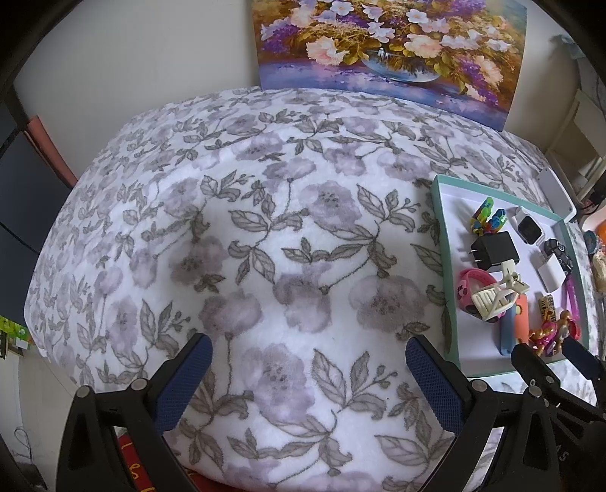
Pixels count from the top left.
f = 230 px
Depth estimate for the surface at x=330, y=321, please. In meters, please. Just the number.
0.21
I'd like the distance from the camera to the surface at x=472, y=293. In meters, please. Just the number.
0.18
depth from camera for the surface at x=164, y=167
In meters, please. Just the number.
0.32
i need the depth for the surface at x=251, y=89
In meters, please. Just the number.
0.43
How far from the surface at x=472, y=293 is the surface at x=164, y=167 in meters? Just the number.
0.47
